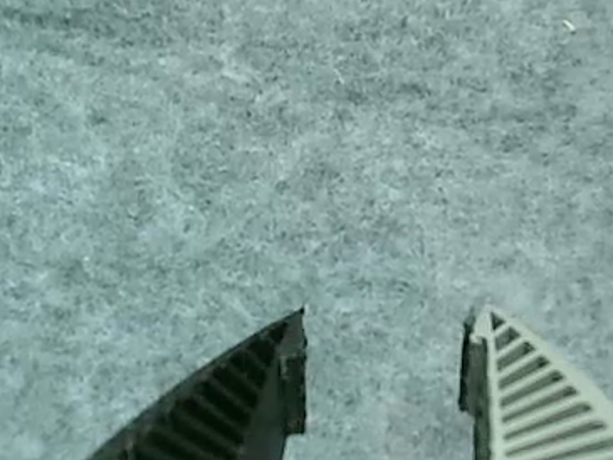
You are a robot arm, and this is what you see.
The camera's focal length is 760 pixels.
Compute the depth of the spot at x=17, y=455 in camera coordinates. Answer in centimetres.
14.1 centimetres
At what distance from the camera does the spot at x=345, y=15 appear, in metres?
0.147 metres
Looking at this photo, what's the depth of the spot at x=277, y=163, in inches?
5.7 inches
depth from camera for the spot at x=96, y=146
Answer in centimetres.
15.0 centimetres
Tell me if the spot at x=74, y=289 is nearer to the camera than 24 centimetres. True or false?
true
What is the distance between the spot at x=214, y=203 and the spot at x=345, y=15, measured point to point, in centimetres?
4.5 centimetres
